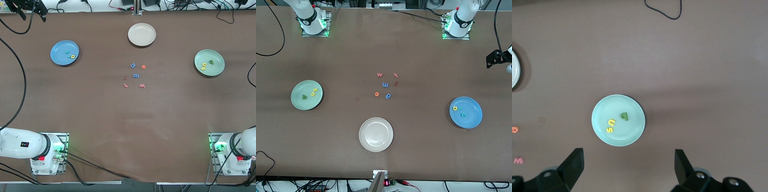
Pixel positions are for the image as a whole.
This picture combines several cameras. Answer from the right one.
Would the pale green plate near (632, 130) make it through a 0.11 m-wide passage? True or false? False.
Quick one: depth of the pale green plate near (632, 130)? Maybe 587 mm.
